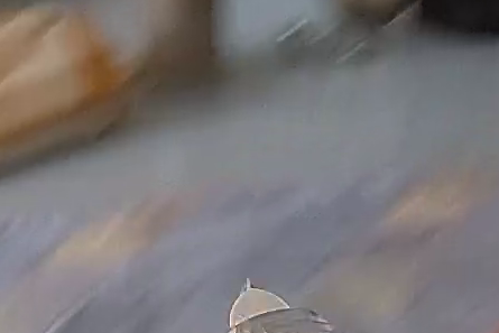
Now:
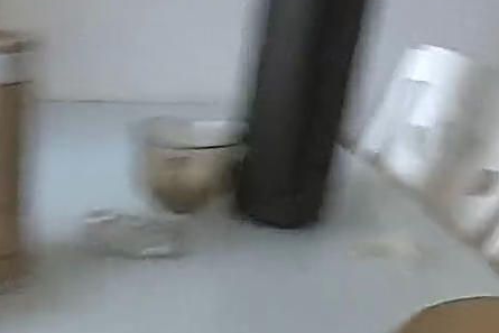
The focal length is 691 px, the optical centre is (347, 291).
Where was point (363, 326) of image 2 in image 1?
out of view
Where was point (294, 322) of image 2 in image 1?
[495, 109]
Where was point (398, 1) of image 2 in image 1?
out of view
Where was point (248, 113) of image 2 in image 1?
out of view
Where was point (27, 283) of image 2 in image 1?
[223, 85]
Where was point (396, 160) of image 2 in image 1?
out of view
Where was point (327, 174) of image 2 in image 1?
out of view
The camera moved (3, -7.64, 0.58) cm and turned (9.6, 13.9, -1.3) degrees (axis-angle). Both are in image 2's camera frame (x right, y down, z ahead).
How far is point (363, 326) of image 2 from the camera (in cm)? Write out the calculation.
Match in image 1: out of view, so can't triangulate
Depth by eye ≈ 57.0 cm
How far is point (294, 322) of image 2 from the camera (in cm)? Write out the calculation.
Match in image 1: (495, 109)
Lens distortion: too large to triangulate
Depth by eye ≈ 55.2 cm
